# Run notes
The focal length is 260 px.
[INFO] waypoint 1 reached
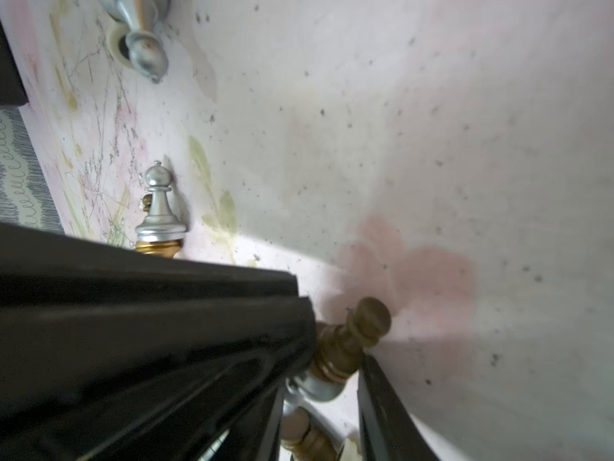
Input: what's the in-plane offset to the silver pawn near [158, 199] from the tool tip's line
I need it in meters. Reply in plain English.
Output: To line the gripper up with the silver pawn near [158, 199], it should move 0.092m to the left and 0.034m up.
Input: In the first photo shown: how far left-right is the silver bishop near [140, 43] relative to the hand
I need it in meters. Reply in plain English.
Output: I need to move sideways to line up with the silver bishop near [140, 43], and the move is 0.068m to the left.
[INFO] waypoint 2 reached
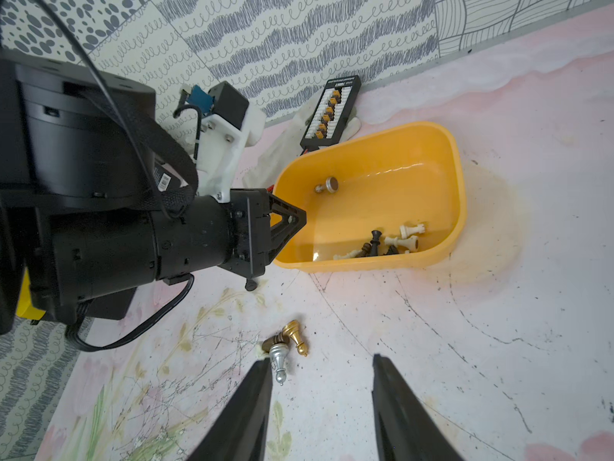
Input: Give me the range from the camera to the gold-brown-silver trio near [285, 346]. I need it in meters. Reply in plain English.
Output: The gold-brown-silver trio near [285, 346] lies at roughly 0.332m from the camera.
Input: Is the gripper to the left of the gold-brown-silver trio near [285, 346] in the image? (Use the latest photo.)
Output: no
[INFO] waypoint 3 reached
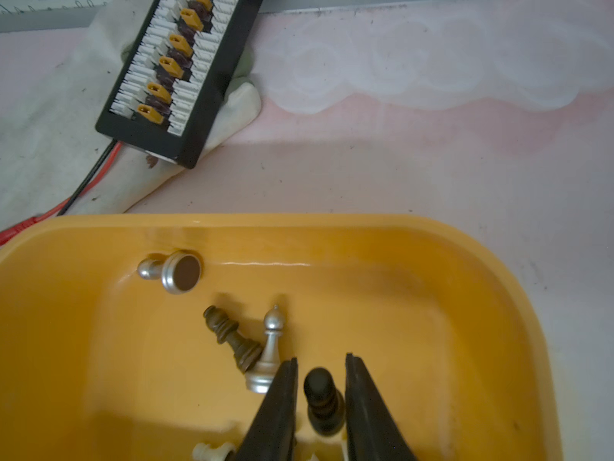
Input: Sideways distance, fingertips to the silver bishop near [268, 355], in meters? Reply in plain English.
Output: Relative to the jaws, the side-to-side position of the silver bishop near [268, 355] is 0.028m to the left.
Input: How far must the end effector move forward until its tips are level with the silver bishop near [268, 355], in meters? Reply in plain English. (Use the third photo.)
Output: Looking down the gripper's axis, the fingertips are behind the silver bishop near [268, 355] by 0.036m.
